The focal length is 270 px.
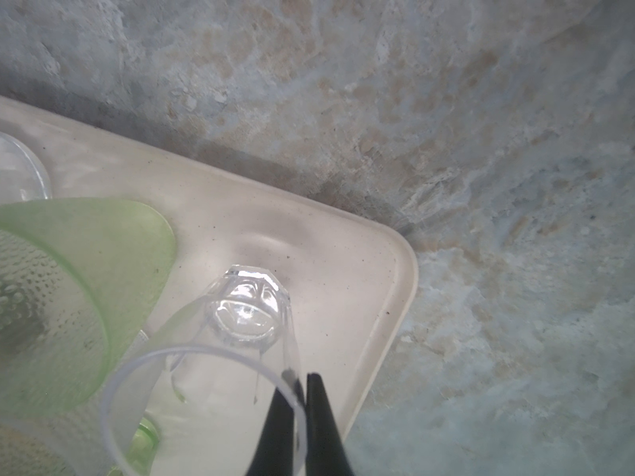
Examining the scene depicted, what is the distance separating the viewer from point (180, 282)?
16.6 centimetres

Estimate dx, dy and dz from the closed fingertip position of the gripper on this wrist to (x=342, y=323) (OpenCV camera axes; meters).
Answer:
(0.024, 0.004, 0.087)

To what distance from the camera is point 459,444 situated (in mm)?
224

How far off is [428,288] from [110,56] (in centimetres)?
22.1

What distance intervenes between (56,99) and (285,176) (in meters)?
0.129

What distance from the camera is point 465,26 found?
0.137m

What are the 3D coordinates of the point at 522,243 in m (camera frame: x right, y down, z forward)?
(0.125, 0.003, 0.174)

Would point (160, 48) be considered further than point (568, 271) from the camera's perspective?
No

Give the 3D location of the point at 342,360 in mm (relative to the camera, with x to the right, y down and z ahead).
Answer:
(16, 81, 190)

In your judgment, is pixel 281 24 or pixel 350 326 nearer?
pixel 281 24

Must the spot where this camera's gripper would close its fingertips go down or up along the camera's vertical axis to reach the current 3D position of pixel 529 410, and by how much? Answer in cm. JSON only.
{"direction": "down", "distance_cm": 7.3}

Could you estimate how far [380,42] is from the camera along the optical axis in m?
0.136

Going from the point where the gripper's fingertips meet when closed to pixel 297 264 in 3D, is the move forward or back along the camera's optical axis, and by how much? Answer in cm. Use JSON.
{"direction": "forward", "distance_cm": 7.2}

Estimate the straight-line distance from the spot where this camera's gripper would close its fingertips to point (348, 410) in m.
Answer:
0.128

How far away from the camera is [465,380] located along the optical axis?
20.5cm

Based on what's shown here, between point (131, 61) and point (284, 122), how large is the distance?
0.274ft

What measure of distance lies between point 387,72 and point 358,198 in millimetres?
63

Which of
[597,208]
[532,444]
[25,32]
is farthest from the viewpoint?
[532,444]

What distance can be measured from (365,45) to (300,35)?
33mm

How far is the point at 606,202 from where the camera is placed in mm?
168

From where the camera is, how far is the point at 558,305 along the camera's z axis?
0.188 m

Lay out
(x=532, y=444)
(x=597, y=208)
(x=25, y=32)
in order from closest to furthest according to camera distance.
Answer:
(x=25, y=32)
(x=597, y=208)
(x=532, y=444)

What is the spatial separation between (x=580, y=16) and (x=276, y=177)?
166 millimetres

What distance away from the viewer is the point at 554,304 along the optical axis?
188 millimetres

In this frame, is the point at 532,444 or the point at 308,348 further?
the point at 532,444

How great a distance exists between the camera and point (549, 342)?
0.647 feet

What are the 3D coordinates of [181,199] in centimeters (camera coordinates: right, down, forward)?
(-8.0, -2.1, 15.1)
